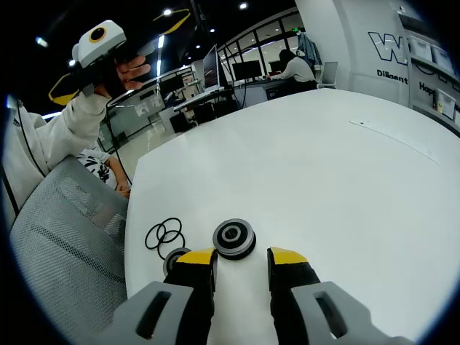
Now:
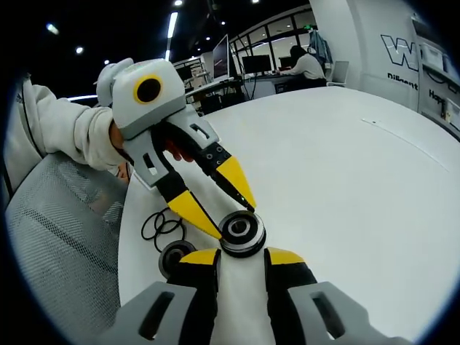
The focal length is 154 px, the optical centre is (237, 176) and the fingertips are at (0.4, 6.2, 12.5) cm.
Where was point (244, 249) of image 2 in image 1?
[236, 252]
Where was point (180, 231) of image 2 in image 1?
[181, 239]
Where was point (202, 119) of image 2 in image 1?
[197, 129]
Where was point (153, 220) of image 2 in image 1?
[156, 231]
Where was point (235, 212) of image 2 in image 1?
[228, 220]
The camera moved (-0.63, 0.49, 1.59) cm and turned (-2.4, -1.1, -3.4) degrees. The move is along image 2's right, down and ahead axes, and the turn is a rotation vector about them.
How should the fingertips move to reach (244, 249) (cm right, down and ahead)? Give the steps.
Same point in image 1: (236, 252)
Lens distortion: small
Corrected for the turn = (236, 252) rotated by (2.4, 1.1, 3.4) degrees = (235, 244)
Disparity in x = 235 - 244 = -9 px, too small to triangulate
Depth by eye: about 11.4 cm
Right of the camera: about 0.6 cm
Down from the camera: about 5.9 cm
From the fingertips = (right, down, depth) - fingertips = (0.6, 5.9, 11.4) - (0.4, 6.2, 12.5) = (0.2, -0.3, -1.1) cm
Between the fingers? yes
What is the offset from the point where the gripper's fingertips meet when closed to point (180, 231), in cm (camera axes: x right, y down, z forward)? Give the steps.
Same point in image 1: (181, 239)
Lens distortion: too large to triangulate
Depth by eye: about 15.9 cm
Right of the camera: about -6.4 cm
Down from the camera: about 6.2 cm
From the fingertips = (right, down, depth) - fingertips = (-6.4, 6.2, 15.9) - (0.4, 6.2, 12.5) = (-6.8, 0.0, 3.4) cm
Between the fingers? no
